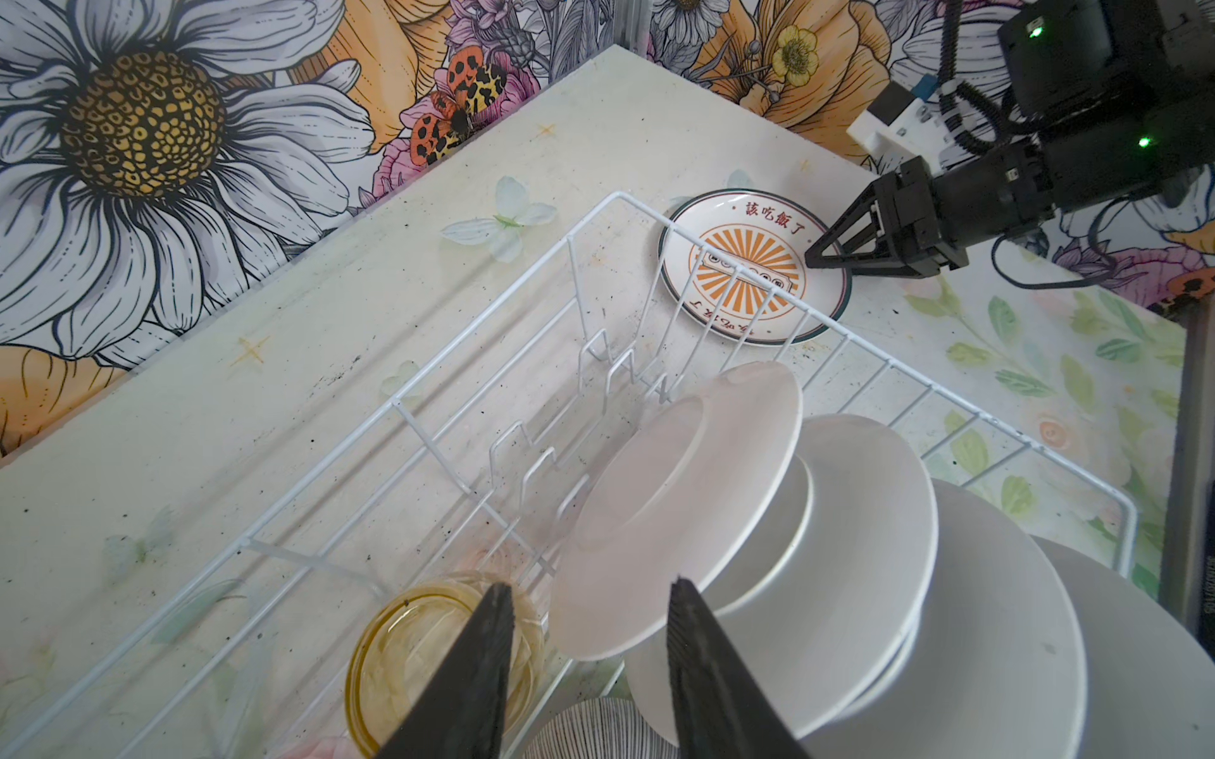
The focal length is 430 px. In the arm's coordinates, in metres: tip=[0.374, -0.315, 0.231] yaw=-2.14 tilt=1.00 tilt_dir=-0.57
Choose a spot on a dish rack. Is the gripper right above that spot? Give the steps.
Dish rack: pixel (563, 370)
Where the gripper would land: (584, 627)
Offset right in the image ≈ -0.018 m
Offset up in the image ≈ 0.178 m
Image right, in the arm's axes = (cos(yaw), sin(yaw)) = (cos(-2.14), sin(-2.14)) = (-0.539, -0.842)
Image up, in the arm's axes = (-sin(yaw), cos(yaw)) = (0.842, -0.539)
Move = offset right × image right + offset up × image up = -0.018 × (-0.539, -0.842) + 0.178 × (0.842, -0.539) = (0.160, -0.081) m
Goal = tip + move = (0.374, -0.315) + (0.160, -0.081) = (0.534, -0.396) m
Length of the move = √(0.160² + (-0.081)²) = 0.179 m
Lined up (within 0.02 m)? 0.179 ≥ 0.02, so no
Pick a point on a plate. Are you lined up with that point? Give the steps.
Plate: pixel (748, 222)
Where the gripper would land: (584, 627)
Offset right in the image ≈ 0.167 m
Offset up in the image ≈ 0.333 m
Image right, in the arm's axes = (cos(yaw), sin(yaw)) = (cos(-2.14), sin(-2.14)) = (-0.539, -0.842)
Image up, in the arm's axes = (-sin(yaw), cos(yaw)) = (0.842, -0.539)
Move = offset right × image right + offset up × image up = 0.167 × (-0.539, -0.842) + 0.333 × (0.842, -0.539) = (0.190, -0.320) m
Goal = tip + move = (0.374, -0.315) + (0.190, -0.320) = (0.564, -0.635) m
Length of the move = √(0.190² + (-0.320)²) = 0.372 m
Lined up (within 0.02 m)? 0.372 ≥ 0.02, so no
